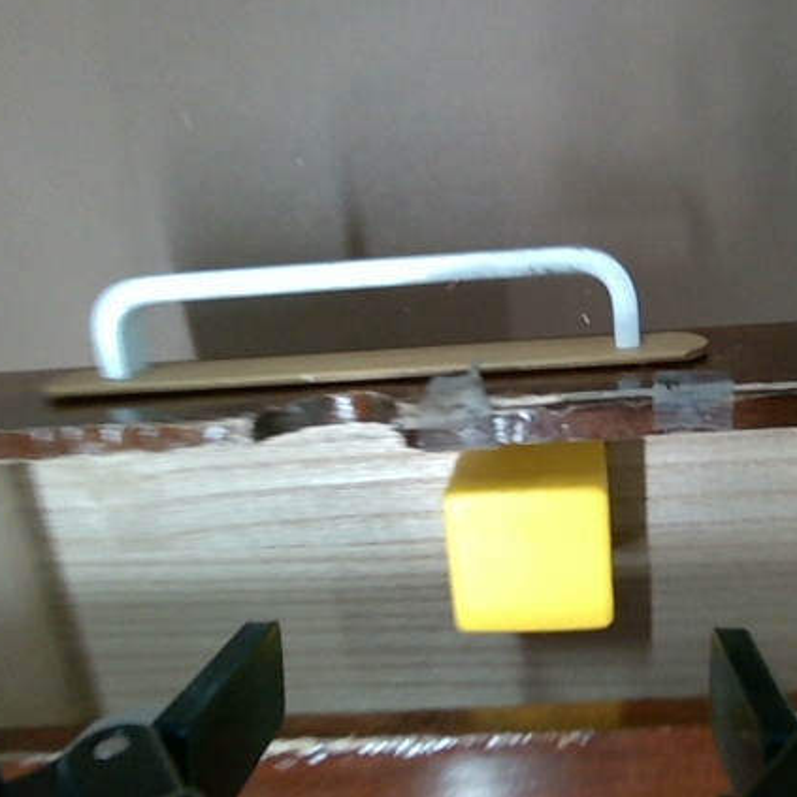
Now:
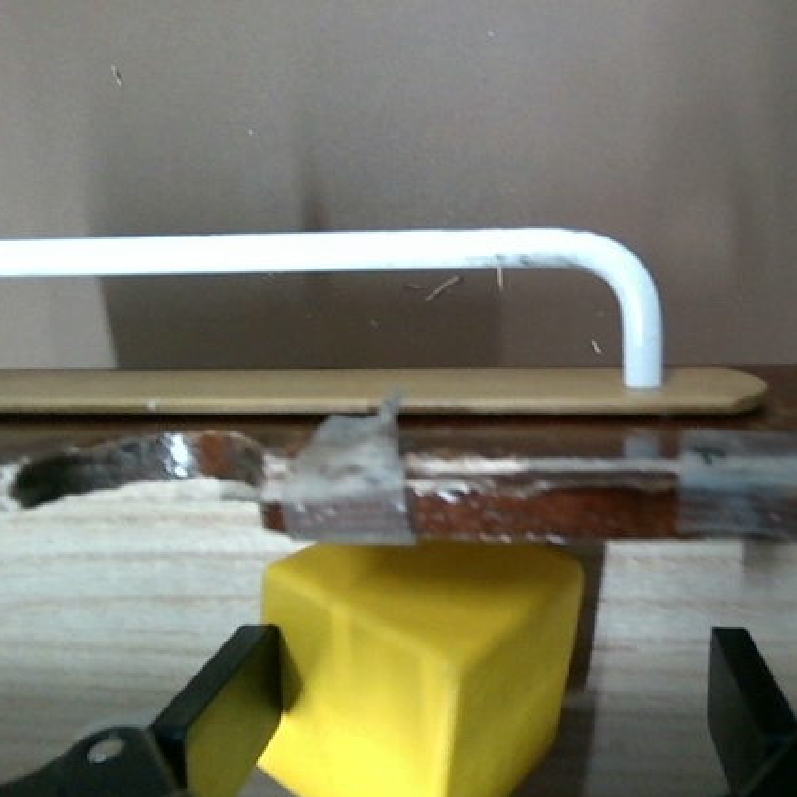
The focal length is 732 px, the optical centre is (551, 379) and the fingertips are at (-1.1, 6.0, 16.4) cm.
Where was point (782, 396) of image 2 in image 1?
[719, 348]
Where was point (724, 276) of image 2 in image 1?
[685, 262]
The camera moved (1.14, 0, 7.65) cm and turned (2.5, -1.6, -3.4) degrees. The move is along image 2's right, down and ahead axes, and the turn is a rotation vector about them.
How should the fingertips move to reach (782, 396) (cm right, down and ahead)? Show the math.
Match in image 1: (719, 348)
Lens distortion: small
Corrected for the turn = (719, 348) rotated by (-2.5, 1.6, 3.4) degrees = (741, 391)
Shift in x = 741 - 782 = -41 px
Pixels from centre = 741 - 551 = 190 px
Depth = (focal length * move right - pixels from centre * move ahead) / shift = (732 * 1.14 - 190 * 7.65) / (-41) = (834.48 - 1453.5) / (-41) = -619.02 / (-41) = 15.1 cm
Right of the camera = (x - centre x) * depth / focal length = (782 - 551) * 15.1 / 732 = 4.8 cm
Down from the camera = (y - centre y) * depth / focal length = (396 - 379) * 15.1 / 732 = 0.4 cm
Offset = (right, down, depth) - fingertips = (4.8, 0.4, 15.1) - (-1.1, 6.0, 16.4) = (5.9, -5.6, -1.3) cm
Would closing now pinch that exact spot? no
